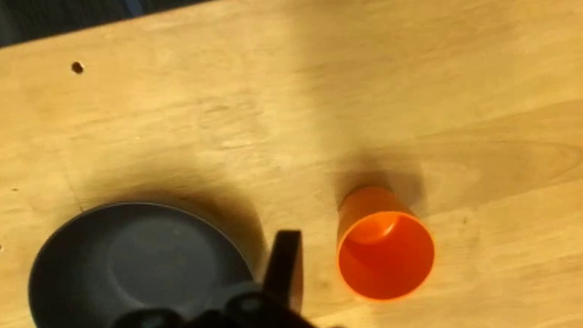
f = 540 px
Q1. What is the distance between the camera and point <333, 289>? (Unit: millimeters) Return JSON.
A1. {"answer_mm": 507}

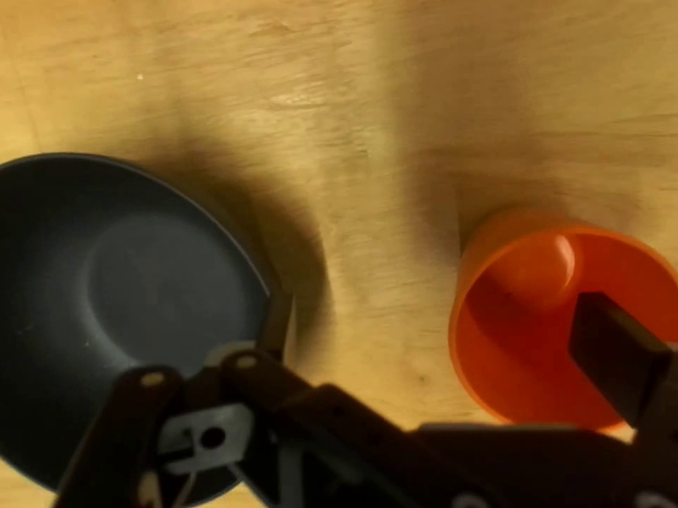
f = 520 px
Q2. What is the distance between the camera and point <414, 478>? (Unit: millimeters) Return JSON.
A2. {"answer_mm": 73}

